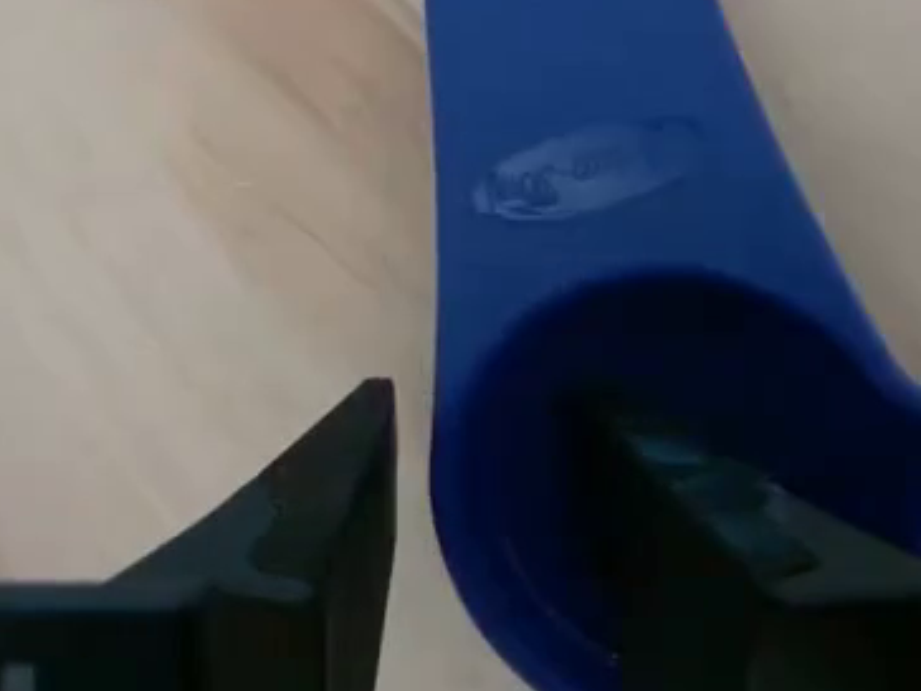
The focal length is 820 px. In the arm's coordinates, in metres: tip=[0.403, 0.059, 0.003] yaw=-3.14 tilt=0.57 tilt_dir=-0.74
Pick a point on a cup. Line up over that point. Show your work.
Cup: pixel (649, 289)
Spot straight below the gripper: (493, 408)
Gap right in the image ≈ 0.021 m
Gap up in the image ≈ 0.016 m
Image right, in the arm's axes = (cos(yaw), sin(yaw)) = (cos(-3.14), sin(-3.14)) = (-1.000, -0.002)
Image up, in the arm's axes = (-sin(yaw), cos(yaw)) = (0.002, -1.000)
Move = gap right × image right + gap up × image up = 0.021 × (-1.000, -0.002) + 0.016 × (0.002, -1.000) = (-0.021, -0.016) m
Goal = tip + move = (0.403, 0.059) + (-0.021, -0.016) = (0.382, 0.043) m
Length of the move = √((-0.021)² + (-0.016)²) = 0.026 m
Lined up to begin with (within 0.02 m)? 0.026 ≥ 0.02, so no
